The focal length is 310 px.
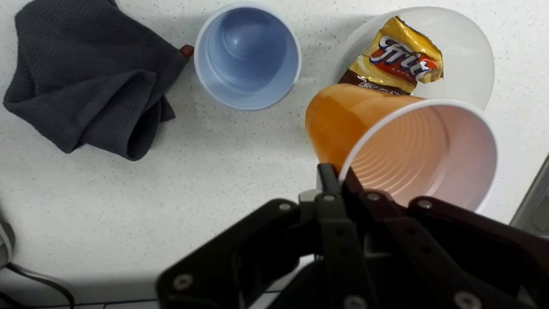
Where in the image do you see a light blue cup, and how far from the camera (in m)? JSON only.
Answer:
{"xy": [248, 55], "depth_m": 0.378}

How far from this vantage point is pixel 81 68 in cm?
35.9

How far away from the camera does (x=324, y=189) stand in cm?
14.1

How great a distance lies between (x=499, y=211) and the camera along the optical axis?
580 millimetres

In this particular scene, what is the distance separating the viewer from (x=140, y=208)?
0.506 m

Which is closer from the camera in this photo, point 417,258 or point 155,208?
point 417,258

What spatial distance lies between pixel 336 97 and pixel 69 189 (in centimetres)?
45.1

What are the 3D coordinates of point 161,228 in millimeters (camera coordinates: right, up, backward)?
(-193, -126, -531)

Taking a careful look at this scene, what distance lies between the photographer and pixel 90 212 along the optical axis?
50.0 centimetres

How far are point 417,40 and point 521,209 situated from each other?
0.462 meters

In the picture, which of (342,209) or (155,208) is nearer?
(342,209)

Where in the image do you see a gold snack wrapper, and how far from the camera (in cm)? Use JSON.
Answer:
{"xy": [399, 59], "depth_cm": 34.8}

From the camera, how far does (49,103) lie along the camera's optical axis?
0.358 meters

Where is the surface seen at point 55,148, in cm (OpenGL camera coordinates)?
(-30.9, 0.8, -44.0)

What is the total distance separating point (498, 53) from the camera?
0.421m

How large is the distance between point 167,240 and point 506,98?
0.579m

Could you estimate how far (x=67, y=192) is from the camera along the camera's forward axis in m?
0.479

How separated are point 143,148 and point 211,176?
118 millimetres

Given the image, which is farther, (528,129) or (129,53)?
(528,129)
